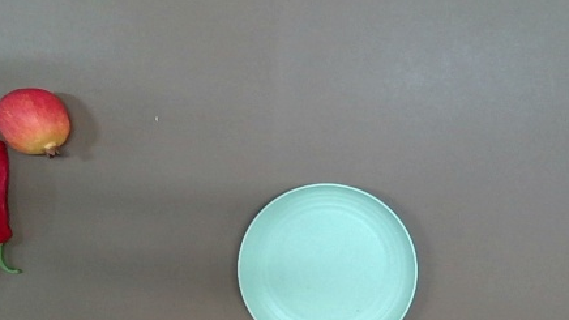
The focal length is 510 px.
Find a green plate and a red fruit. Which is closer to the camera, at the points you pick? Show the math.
Green plate: at (328, 257), depth: about 64.6 cm
Red fruit: at (31, 119), depth: about 58.7 cm
Comparison: 58.7 < 64.6
Closer to the camera: red fruit
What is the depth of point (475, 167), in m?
0.619
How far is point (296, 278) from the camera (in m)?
0.653
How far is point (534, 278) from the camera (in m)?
0.641
